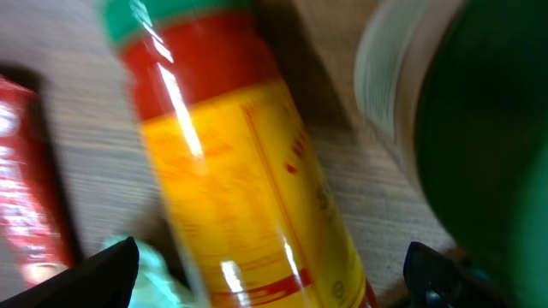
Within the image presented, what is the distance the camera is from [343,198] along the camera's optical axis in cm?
12.3

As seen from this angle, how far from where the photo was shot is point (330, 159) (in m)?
0.116

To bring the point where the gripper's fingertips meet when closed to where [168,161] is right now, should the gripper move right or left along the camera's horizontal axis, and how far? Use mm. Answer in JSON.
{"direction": "left", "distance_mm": 26}

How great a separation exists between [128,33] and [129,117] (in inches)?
2.22

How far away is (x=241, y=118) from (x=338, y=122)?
5.6 centimetres

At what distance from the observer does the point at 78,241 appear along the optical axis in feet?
0.479

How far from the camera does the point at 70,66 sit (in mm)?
111

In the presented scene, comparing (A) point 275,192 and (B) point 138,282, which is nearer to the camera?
(A) point 275,192

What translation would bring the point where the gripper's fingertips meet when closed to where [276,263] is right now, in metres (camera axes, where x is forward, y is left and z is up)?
(-0.025, -0.002, 0.007)

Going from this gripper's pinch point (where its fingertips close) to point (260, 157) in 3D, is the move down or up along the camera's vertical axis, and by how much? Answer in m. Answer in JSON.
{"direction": "up", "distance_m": 0.034}

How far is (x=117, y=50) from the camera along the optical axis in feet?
0.237

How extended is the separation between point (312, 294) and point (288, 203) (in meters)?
0.026

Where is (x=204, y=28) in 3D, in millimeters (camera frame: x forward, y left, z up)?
(66, 16, 30)

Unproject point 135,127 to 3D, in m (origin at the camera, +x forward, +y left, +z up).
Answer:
(0.118, 0.058, 0.011)

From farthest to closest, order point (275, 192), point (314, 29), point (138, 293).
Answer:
point (138, 293)
point (314, 29)
point (275, 192)

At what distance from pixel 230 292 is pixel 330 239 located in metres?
0.030

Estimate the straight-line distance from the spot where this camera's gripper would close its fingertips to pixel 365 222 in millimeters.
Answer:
54

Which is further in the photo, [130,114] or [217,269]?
[130,114]

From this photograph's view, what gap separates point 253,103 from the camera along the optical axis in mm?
67

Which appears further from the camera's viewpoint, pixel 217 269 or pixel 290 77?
pixel 290 77

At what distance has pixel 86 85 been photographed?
11.3 centimetres

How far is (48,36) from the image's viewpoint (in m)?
0.107

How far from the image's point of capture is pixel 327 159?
4.59 inches

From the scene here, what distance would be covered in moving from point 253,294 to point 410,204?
0.273 feet

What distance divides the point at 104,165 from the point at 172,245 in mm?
51

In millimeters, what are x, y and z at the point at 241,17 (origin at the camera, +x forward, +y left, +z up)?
(72, 8, 36)

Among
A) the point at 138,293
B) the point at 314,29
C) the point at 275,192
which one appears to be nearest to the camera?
the point at 275,192
